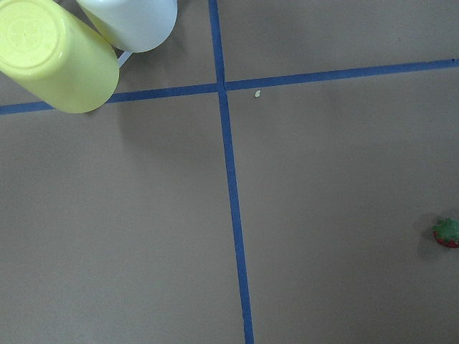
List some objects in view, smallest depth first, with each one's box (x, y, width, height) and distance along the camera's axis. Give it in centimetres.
1. yellow cup: [0, 0, 119, 113]; 20.8 cm
2. white cup: [77, 0, 100, 52]; 24.9 cm

